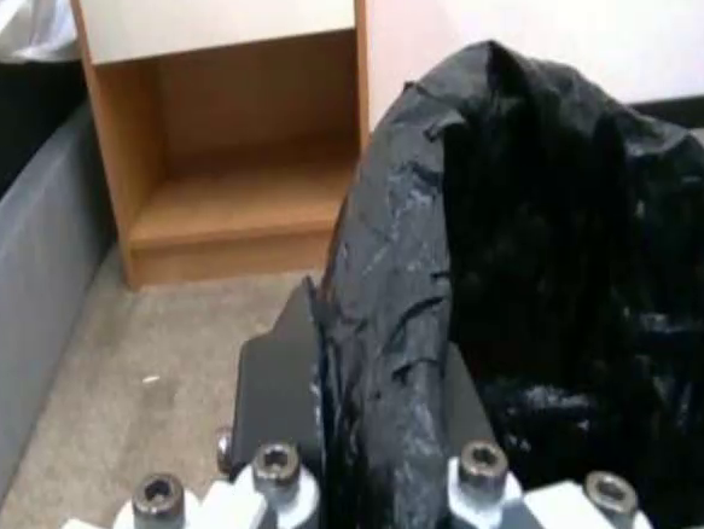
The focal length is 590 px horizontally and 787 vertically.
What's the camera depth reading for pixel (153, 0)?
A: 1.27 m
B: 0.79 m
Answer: B
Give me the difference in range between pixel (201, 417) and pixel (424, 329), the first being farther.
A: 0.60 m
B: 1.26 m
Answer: A
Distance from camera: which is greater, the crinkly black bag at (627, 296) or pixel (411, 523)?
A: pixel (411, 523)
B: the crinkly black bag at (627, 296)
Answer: B
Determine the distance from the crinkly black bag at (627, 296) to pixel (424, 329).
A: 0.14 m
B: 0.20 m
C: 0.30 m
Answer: A
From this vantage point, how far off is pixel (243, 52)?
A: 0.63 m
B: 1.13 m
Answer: B
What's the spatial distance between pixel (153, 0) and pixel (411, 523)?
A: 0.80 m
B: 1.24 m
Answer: A
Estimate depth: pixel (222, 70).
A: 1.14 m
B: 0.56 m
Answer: A
